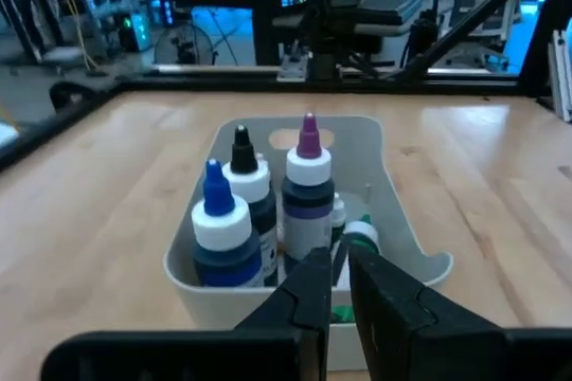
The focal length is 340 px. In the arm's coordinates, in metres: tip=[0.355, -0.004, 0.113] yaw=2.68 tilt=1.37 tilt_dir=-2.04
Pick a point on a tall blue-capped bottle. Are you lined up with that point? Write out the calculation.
Tall blue-capped bottle: pixel (220, 231)
Where the gripper would land if lowered straight down: below the image
Error right in the image ≈ -0.047 m
Error up in the image ≈ 0.041 m
Image right, in the arm's axes = (cos(yaw), sin(yaw)) = (cos(2.68), sin(2.68)) = (-0.895, 0.445)
Image up, in the arm's axes = (-sin(yaw), cos(yaw)) = (-0.445, -0.895)
Move = error right * image right + error up * image up = -0.047 * (-0.895, 0.445) + 0.041 * (-0.445, -0.895) = (0.024, -0.058) m
Target = tip + move = (0.355, -0.004) + (0.024, -0.058) = (0.379, -0.062) m
Length of the move = sqrt(0.024^2 + (-0.058)^2) = 0.063 m
Lined up (within 0.02 m)? 0.063 >= 0.02, so no
